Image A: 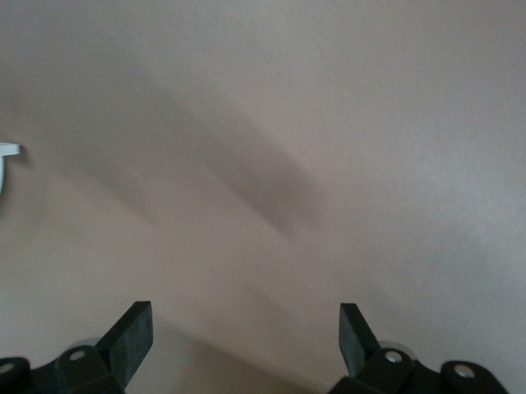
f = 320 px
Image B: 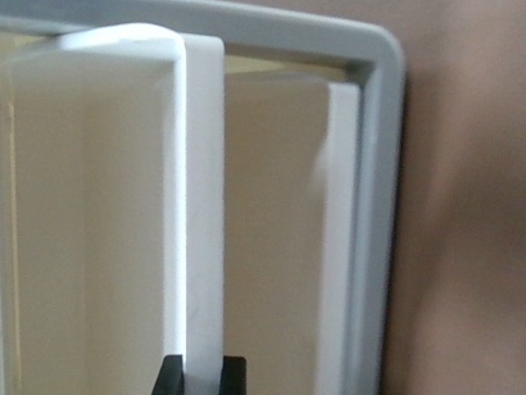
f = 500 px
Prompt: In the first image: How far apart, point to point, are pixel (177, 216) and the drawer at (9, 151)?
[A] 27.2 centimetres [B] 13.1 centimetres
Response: B

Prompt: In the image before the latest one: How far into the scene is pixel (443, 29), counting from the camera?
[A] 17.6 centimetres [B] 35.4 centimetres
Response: A

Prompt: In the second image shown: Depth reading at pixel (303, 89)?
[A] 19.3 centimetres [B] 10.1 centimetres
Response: A

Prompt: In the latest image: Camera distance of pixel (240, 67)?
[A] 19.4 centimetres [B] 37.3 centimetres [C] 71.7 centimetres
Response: A

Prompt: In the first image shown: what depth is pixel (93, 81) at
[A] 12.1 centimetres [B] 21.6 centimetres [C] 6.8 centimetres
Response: B

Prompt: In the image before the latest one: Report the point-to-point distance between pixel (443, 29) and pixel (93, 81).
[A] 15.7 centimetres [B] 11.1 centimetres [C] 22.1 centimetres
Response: C

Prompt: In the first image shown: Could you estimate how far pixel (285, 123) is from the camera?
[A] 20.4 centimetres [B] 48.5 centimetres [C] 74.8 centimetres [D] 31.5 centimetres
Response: A

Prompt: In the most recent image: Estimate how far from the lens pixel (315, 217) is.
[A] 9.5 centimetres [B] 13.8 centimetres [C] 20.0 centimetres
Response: C

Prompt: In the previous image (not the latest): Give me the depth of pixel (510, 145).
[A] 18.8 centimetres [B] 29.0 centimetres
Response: A

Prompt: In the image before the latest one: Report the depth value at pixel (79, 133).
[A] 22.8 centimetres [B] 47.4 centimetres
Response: A

